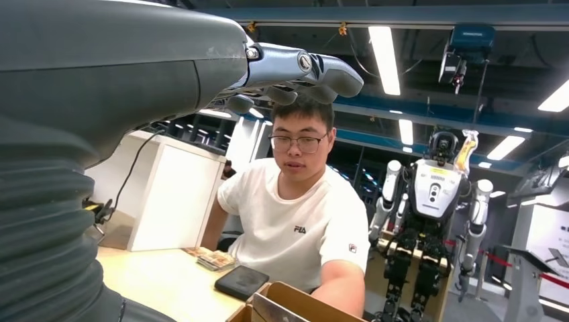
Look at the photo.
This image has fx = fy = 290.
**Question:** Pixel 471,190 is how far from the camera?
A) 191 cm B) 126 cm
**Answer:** A

